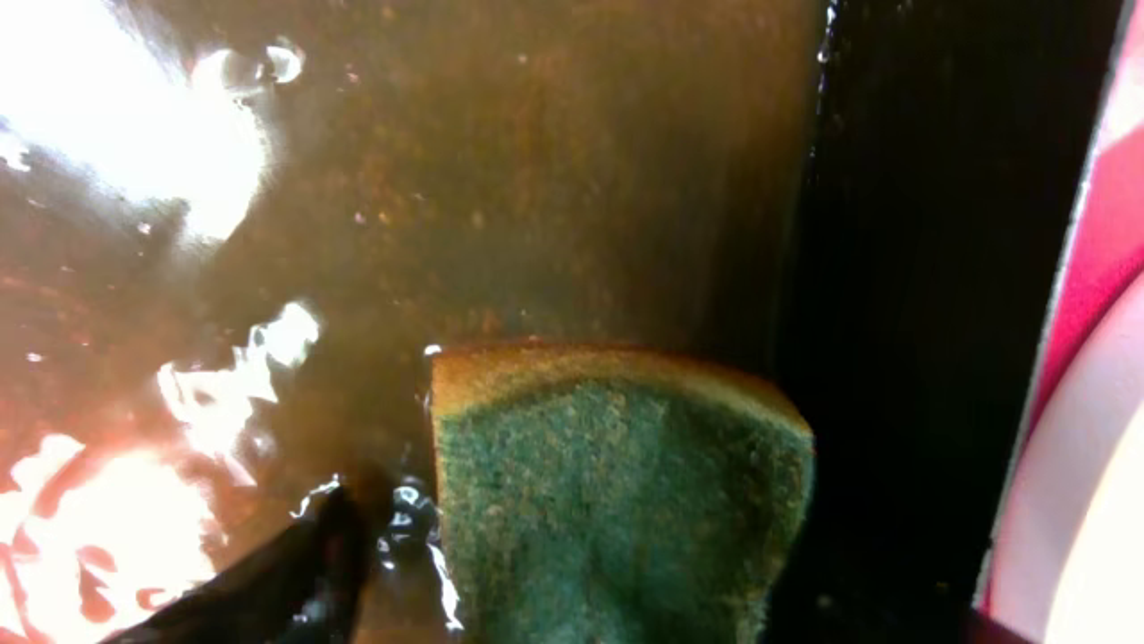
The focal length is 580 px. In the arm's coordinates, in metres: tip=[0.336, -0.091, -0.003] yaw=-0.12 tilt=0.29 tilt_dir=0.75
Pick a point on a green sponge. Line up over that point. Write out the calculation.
Green sponge: at (617, 501)
Where the gripper would land: (568, 529)
Gap right in the image: about 0.005 m
Gap up in the image: about 0.011 m
Image right, in the arm's axes = (cos(yaw), sin(yaw)) = (cos(-0.12), sin(-0.12)) = (0.993, -0.120)
Image up, in the arm's axes = (-sin(yaw), cos(yaw)) = (0.120, 0.993)
Move = gap right * image right + gap up * image up = 0.005 * (0.993, -0.120) + 0.011 * (0.120, 0.993) = (0.006, 0.010) m
Goal = tip + move = (0.336, -0.091) + (0.006, 0.010) = (0.342, -0.081) m
Length of the move = sqrt(0.006^2 + 0.010^2) = 0.012 m
Lined up before moving (within 0.02 m)? 0.012 < 0.02, so yes
